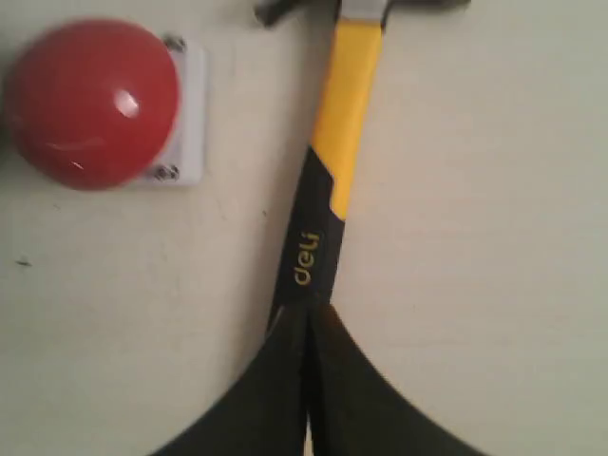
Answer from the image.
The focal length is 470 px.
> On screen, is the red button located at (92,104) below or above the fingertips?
Above
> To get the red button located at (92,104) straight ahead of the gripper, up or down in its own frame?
Up
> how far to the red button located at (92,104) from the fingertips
Roughly 17 cm
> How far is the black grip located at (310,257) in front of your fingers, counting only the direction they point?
Roughly 12 cm
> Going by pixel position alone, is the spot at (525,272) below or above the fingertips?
Above
